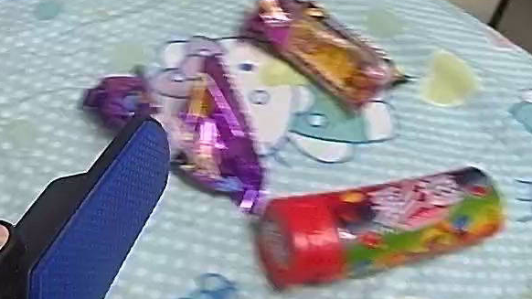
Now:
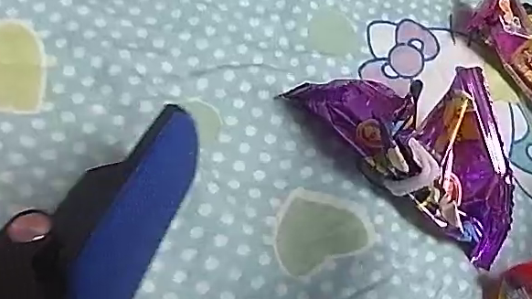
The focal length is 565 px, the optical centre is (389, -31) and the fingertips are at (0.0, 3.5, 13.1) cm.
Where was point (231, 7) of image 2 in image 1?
[49, 52]
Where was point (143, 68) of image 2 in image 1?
out of view
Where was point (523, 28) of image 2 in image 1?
[294, 20]
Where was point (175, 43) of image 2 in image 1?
[8, 83]
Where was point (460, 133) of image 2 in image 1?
[205, 108]
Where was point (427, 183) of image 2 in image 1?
[182, 150]
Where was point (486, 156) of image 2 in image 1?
[226, 123]
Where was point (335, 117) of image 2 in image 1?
[110, 111]
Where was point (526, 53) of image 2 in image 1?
[296, 40]
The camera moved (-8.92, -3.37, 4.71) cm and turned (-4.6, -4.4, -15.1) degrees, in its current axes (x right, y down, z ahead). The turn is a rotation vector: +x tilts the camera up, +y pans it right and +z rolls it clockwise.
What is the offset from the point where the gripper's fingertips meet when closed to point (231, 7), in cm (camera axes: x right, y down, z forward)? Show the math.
Match in image 1: (49, 52)
Lens distortion: too large to triangulate
Depth ≈ 19.5 cm
Right of the camera ≈ -5.6 cm
Down from the camera ≈ 1.4 cm
From the fingertips = (right, down, depth) − fingertips = (-5.6, 1.4, 19.5) − (0.0, 3.5, 13.1) = (-5.6, -2.1, 6.4) cm
Would the fingertips close on that exact spot? no
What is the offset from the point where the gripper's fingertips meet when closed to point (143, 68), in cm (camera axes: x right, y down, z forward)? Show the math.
Match in image 1: out of view, so can't triangulate
Depth ≈ 15.8 cm
Right of the camera ≈ -7.5 cm
Down from the camera ≈ 3.0 cm
From the fingertips = (right, down, depth) − fingertips = (-7.5, 3.0, 15.8) − (0.0, 3.5, 13.1) = (-7.5, -0.5, 2.7) cm
Would the fingertips close on that exact spot? no
